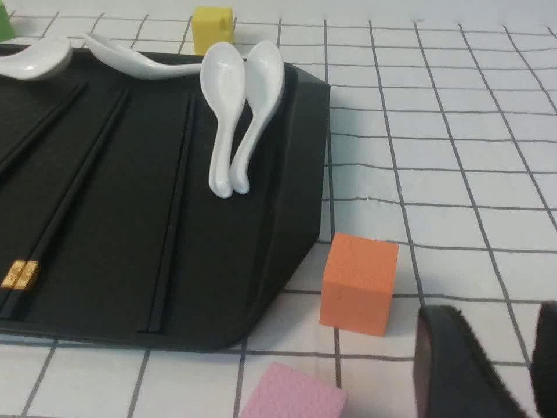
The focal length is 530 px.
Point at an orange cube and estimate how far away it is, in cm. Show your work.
Pixel: (358, 284)
Edges: (349, 331), (366, 238)
Size in the image = sqrt((366 - 349)^2 + (331 - 238)^2) = 95 px
Physical size: about 5.3 cm
Depth = focal length * physical size / size in the image = 530 * 5.3 / 95 = 29.6 cm
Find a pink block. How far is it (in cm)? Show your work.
Pixel: (292, 397)
Edges: (253, 390), (342, 390)
Size in the image = 342 - 253 = 89 px
Physical size: about 4.0 cm
Depth = focal length * physical size / size in the image = 530 * 4.0 / 89 = 23.8 cm
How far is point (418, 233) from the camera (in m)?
0.364
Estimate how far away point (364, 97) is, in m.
0.507
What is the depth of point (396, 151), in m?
0.440
